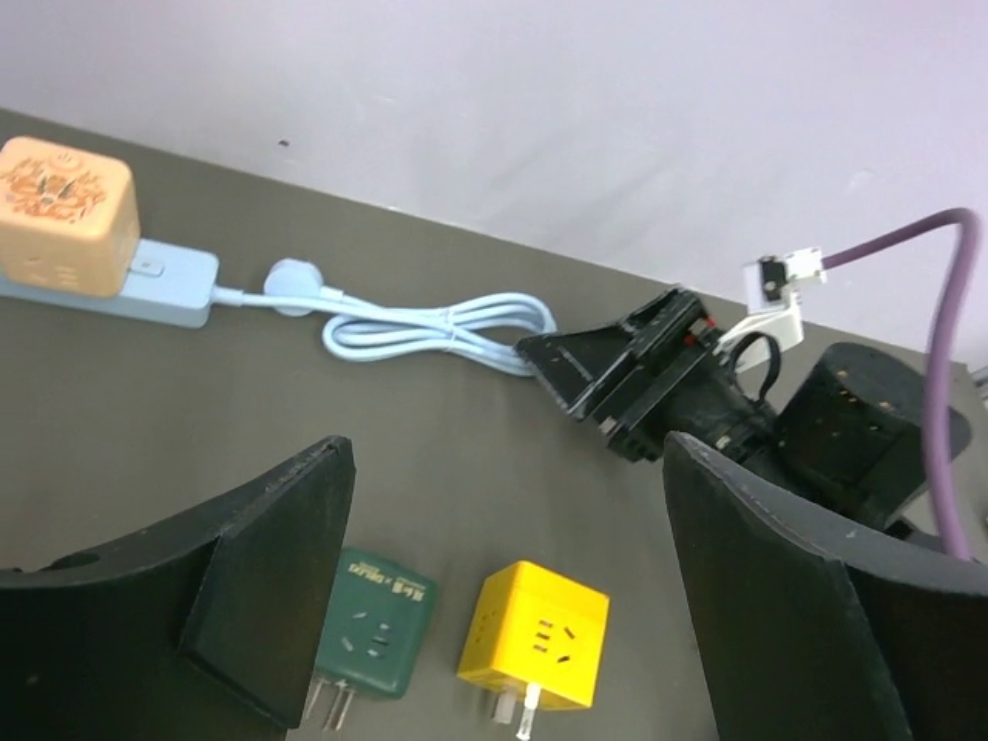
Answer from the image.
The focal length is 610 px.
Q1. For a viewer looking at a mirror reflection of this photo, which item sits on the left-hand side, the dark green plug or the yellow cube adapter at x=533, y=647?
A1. the yellow cube adapter

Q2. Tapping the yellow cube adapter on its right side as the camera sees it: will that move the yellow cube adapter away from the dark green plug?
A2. no

